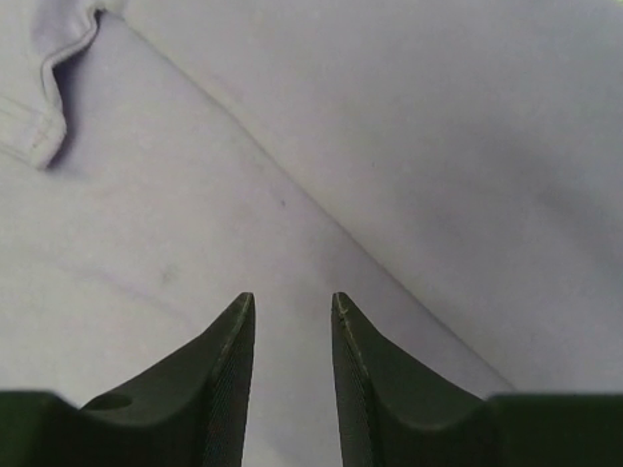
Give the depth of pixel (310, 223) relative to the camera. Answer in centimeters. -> Roughly 18.8 centimeters.
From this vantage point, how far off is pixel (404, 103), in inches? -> Roughly 6.8 inches.
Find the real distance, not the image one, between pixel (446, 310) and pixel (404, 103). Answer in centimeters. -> Roughly 6.9 centimeters.
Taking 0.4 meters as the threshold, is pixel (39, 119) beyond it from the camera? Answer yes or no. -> No.
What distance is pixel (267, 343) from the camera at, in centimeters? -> Roughly 19.8 centimeters.
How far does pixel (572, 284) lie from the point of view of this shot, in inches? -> Roughly 6.3 inches.
